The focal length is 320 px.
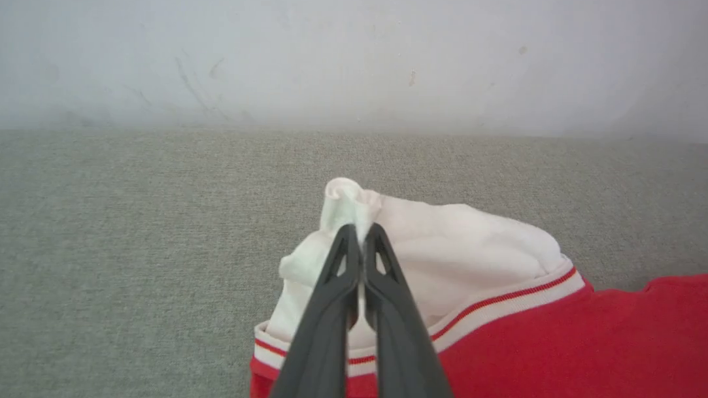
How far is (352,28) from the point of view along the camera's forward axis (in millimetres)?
343

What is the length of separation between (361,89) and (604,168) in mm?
287

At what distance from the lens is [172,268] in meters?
0.206

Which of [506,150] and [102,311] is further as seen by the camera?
[506,150]

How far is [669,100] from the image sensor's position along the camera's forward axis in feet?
1.428

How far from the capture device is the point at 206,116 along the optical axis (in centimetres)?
42.9

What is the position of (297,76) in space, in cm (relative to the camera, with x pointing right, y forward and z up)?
(-6.8, 38.8, 14.7)

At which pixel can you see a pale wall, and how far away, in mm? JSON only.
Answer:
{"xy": [374, 37], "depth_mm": 353}

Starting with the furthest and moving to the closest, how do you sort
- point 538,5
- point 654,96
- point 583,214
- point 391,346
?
point 654,96, point 538,5, point 583,214, point 391,346

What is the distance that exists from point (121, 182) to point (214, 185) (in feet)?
0.233

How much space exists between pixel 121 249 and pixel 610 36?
530mm

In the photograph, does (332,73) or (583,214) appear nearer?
(583,214)

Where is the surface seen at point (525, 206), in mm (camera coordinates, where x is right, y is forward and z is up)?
(144, 263, -6)

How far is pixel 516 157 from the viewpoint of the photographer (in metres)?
0.321

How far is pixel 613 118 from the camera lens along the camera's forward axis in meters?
0.462

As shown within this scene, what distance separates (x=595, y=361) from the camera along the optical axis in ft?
0.534

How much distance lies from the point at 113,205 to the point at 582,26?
1.623 ft

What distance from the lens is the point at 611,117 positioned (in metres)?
0.460
